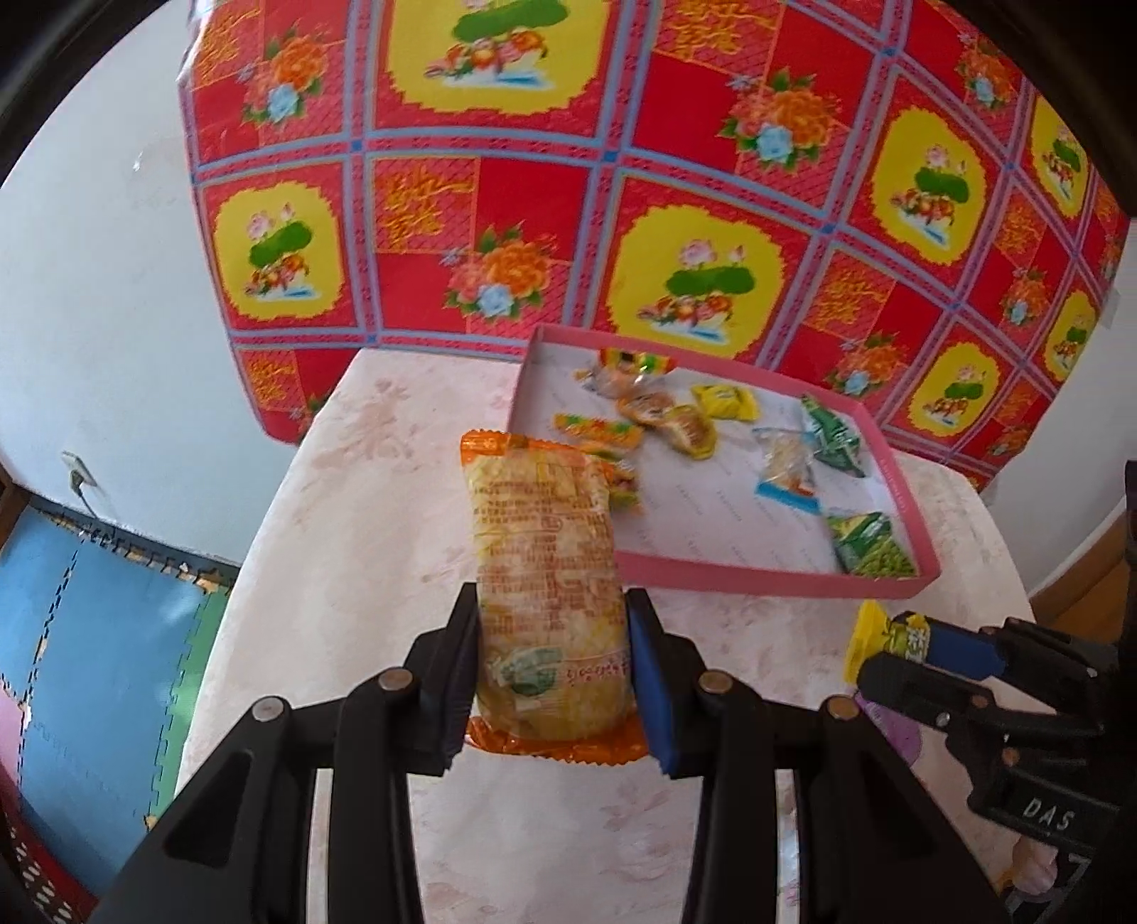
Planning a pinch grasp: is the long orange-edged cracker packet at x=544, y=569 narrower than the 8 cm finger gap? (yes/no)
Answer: yes
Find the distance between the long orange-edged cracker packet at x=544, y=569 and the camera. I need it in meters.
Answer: 0.111 m
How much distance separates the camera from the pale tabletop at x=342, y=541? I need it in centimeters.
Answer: 19.0 cm
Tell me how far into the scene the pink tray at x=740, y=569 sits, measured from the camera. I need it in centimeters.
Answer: 17.8 cm
